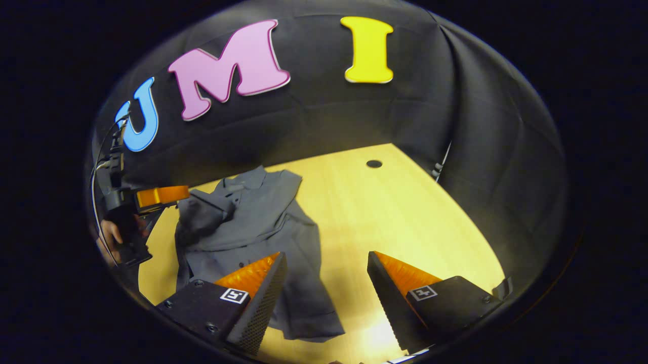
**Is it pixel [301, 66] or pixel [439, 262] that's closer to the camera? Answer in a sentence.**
Comparing how far pixel [301, 66] and pixel [439, 262] are from the camera, the nearer is pixel [439, 262].

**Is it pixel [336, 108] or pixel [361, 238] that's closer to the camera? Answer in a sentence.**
Comparing how far pixel [336, 108] and pixel [361, 238] are from the camera, the nearer is pixel [361, 238].

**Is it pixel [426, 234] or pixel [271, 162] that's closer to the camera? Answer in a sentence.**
Comparing how far pixel [426, 234] and pixel [271, 162] are from the camera, the nearer is pixel [426, 234].

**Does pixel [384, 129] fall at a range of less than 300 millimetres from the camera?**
No.

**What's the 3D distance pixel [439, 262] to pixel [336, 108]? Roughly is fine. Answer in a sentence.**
distance from pixel [439, 262] to pixel [336, 108] is roughly 554 millimetres

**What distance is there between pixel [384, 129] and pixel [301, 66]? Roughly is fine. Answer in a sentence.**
Measured point to point, pixel [384, 129] and pixel [301, 66] are 411 millimetres apart.

